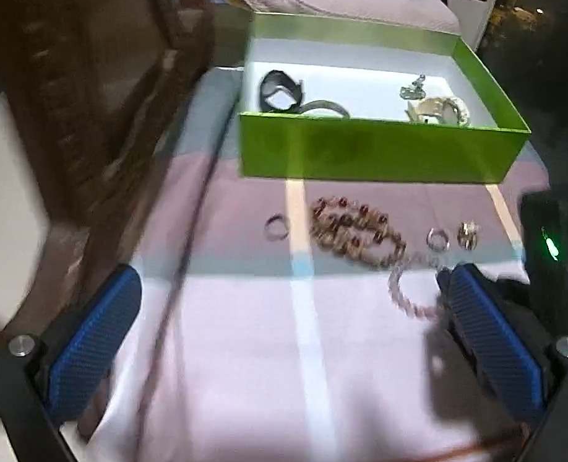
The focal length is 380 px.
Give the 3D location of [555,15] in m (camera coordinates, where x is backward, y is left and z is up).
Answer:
(-0.762, -0.804, 0.583)

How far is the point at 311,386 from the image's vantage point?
0.238 metres

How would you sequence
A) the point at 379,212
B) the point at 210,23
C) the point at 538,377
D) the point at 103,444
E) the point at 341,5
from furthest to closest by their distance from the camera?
the point at 341,5
the point at 210,23
the point at 379,212
the point at 103,444
the point at 538,377

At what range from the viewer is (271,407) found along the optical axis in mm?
227

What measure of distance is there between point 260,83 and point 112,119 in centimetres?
21.8

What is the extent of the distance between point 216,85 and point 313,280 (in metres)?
0.224

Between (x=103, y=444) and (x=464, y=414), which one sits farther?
(x=464, y=414)

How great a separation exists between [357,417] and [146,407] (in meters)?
0.131

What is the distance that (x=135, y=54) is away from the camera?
0.221 metres

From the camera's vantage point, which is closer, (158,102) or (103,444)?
(103,444)

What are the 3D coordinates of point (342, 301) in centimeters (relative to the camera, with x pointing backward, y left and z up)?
(-27.6, -4.2, -5.3)

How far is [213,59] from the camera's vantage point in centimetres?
39.8

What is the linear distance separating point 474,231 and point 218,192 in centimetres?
23.1

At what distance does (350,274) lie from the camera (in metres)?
0.289

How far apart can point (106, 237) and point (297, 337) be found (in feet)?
0.461

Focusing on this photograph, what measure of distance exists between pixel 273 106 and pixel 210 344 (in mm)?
243

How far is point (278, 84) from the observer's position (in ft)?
1.315

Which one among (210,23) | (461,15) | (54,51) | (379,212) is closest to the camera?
(54,51)

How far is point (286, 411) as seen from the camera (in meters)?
0.226

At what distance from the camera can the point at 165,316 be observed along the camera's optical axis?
0.766ft

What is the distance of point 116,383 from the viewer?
19.1cm

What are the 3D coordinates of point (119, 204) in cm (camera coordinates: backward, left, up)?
(-20.7, 9.5, 1.2)

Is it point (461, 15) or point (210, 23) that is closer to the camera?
point (210, 23)
